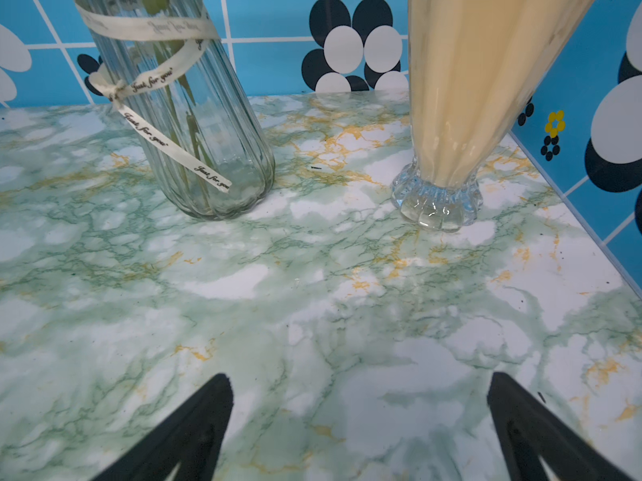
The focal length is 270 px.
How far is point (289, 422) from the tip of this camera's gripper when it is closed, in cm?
9.4

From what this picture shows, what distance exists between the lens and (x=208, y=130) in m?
0.211

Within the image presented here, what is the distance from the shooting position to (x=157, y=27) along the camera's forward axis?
166 millimetres

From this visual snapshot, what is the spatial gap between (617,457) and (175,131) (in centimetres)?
34.2

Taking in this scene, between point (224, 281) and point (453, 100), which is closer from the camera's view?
point (453, 100)

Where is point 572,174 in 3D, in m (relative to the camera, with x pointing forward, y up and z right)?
(0.303, 0.078, 0.319)

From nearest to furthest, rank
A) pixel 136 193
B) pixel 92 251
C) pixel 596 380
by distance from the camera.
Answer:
pixel 596 380 → pixel 92 251 → pixel 136 193

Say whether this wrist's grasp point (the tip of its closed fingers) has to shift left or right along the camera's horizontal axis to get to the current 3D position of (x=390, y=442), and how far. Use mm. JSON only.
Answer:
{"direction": "right", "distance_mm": 29}

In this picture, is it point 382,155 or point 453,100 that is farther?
point 382,155

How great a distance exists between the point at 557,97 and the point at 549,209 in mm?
182

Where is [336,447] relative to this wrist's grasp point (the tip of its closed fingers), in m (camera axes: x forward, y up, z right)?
(0.062, -0.063, -0.003)

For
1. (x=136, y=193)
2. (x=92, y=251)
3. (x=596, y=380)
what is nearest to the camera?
(x=596, y=380)

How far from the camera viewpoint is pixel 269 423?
167mm

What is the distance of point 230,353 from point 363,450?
0.102 m

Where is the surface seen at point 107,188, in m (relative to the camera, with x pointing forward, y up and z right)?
(0.302, 0.050, -0.215)

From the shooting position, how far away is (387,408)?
165mm

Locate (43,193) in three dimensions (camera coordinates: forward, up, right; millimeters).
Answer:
(302, 44, -272)

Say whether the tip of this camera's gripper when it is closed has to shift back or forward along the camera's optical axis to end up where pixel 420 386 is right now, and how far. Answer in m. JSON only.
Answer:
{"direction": "forward", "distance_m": 0.075}

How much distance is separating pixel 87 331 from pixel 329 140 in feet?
0.916

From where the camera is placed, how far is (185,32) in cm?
17.3

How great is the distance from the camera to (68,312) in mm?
223

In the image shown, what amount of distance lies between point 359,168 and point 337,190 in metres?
0.042

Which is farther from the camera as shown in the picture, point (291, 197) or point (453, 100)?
point (291, 197)

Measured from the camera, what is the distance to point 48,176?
1.045 ft

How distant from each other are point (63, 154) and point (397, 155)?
0.384 m

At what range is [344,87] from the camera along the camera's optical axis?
41.8 cm

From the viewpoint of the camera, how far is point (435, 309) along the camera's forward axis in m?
0.199
